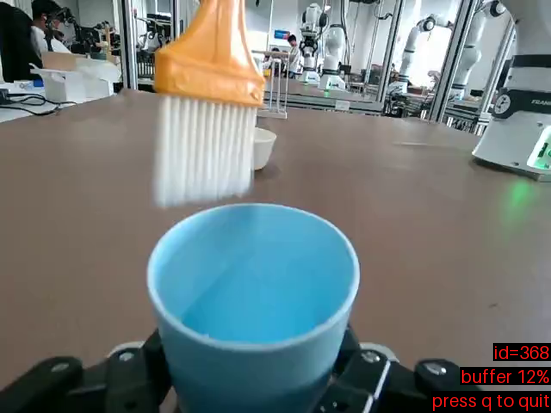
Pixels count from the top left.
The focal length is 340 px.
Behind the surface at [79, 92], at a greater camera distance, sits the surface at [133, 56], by 0.211 meters.
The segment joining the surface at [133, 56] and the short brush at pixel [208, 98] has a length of 1.255 meters.
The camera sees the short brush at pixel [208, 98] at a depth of 0.125 meters.
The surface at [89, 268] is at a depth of 0.236 meters.
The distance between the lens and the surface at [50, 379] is 0.092 meters.
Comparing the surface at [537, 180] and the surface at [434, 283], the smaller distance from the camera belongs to the surface at [434, 283].
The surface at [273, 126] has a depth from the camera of 0.854 meters.
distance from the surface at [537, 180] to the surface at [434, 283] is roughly 0.499 meters
